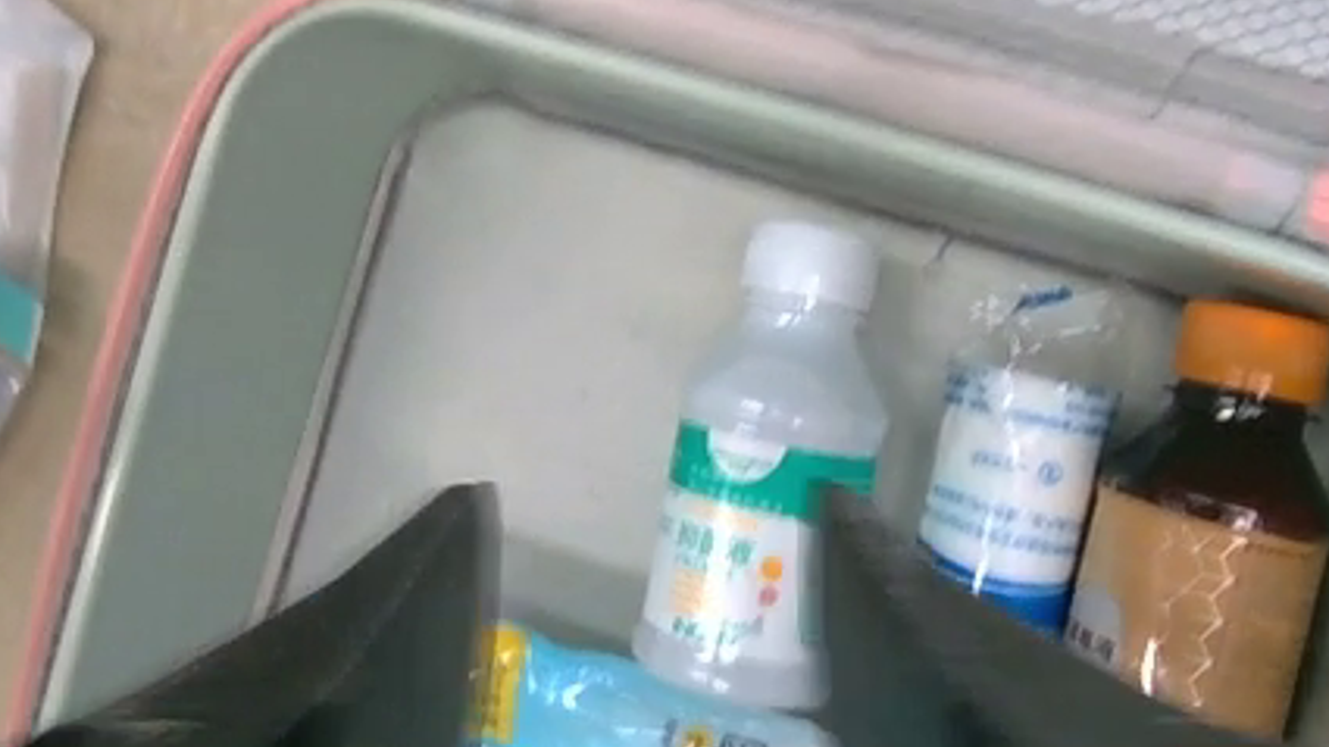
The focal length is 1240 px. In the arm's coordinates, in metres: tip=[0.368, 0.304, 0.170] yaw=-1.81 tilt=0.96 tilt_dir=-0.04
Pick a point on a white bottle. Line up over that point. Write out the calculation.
White bottle: pixel (780, 420)
Going straight down, the gripper lands at: (788, 479)
Error right in the picture ≈ -0.002 m
Error up in the picture ≈ 0.012 m
Picture right, in the arm's axes = (cos(yaw), sin(yaw)) = (cos(-1.81), sin(-1.81)) = (-0.237, -0.972)
Picture up, in the arm's axes = (-sin(yaw), cos(yaw)) = (0.972, -0.237)
Move = error right × picture right + error up × picture up = -0.002 × (-0.237, -0.972) + 0.012 × (0.972, -0.237) = (0.012, -0.001) m
Target = tip + move = (0.368, 0.304) + (0.012, -0.001) = (0.380, 0.303) m
Length of the move = √(0.012² + (-0.001)²) = 0.012 m
Lined up before moving (within 0.02 m)? 0.012 < 0.02, so yes
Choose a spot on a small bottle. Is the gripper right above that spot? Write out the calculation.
Small bottle: pixel (1211, 529)
Going straight down, the gripper lands at: (788, 479)
Error right in the picture ≈ 0.080 m
Error up in the picture ≈ -0.009 m
Picture right, in the arm's axes = (cos(yaw), sin(yaw)) = (cos(-1.81), sin(-1.81)) = (-0.237, -0.972)
Picture up, in the arm's axes = (-sin(yaw), cos(yaw)) = (0.972, -0.237)
Move = error right × picture right + error up × picture up = 0.080 × (-0.237, -0.972) + (-0.009) × (0.972, -0.237) = (-0.028, -0.076) m
Target = tip + move = (0.368, 0.304) + (-0.028, -0.076) = (0.340, 0.228) m
Length of the move = √((-0.028)² + (-0.076)²) = 0.081 m
Lined up (within 0.02 m)? 0.081 ≥ 0.02, so no
